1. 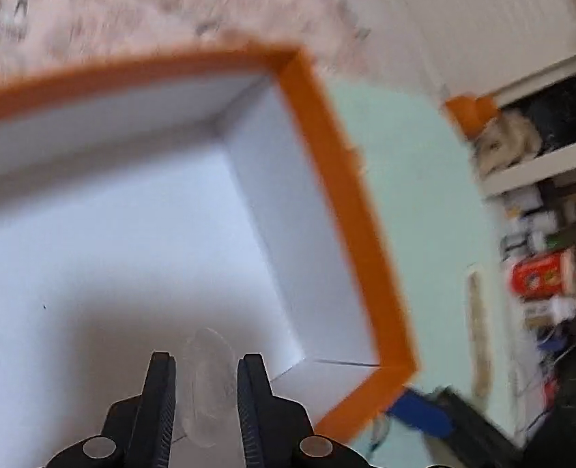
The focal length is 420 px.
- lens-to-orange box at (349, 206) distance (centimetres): 15
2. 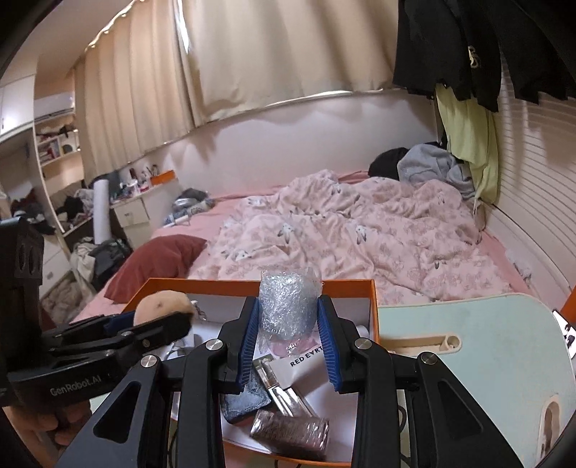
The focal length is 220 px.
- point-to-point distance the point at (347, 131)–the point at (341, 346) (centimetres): 134
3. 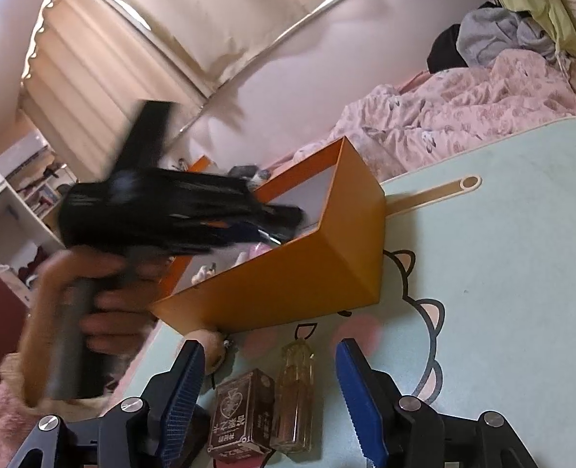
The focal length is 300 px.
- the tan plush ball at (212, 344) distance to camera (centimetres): 23
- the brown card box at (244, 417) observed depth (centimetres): 15
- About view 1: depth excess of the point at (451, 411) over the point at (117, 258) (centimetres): 7
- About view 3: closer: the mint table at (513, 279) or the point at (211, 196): mint table at (513, 279)
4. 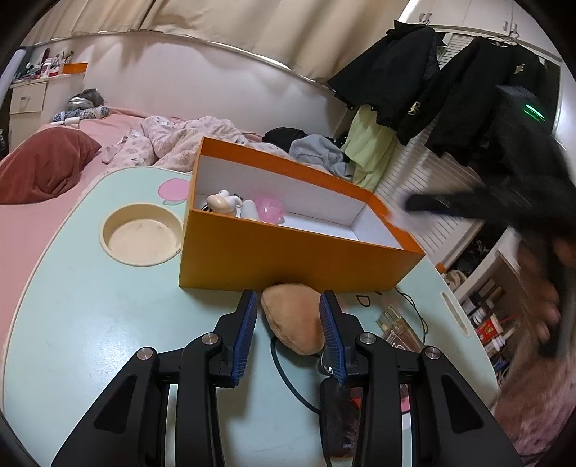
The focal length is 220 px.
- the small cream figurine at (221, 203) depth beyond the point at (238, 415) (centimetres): 8
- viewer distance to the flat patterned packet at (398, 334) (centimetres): 18
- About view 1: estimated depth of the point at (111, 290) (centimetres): 14
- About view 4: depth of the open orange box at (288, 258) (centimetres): 15
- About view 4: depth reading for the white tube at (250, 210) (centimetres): 22
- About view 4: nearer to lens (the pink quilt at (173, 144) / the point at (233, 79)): pink quilt at (173, 144)
